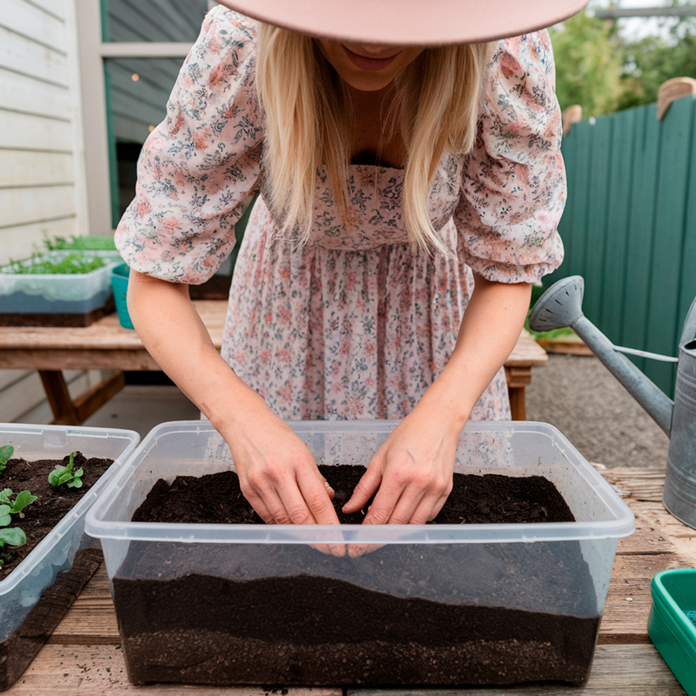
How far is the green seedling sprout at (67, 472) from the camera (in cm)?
89.3
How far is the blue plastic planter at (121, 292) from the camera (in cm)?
213.5
